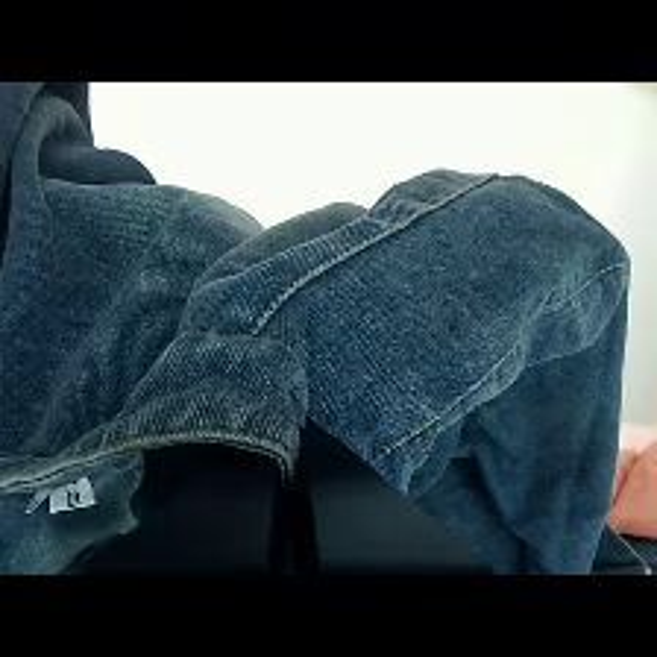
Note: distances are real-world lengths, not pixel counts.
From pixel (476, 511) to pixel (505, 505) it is 2 cm.
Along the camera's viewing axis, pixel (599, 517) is 40 cm out.
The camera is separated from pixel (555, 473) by 40 cm.
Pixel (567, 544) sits 41 cm from the camera.
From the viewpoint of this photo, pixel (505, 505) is 42 cm away.
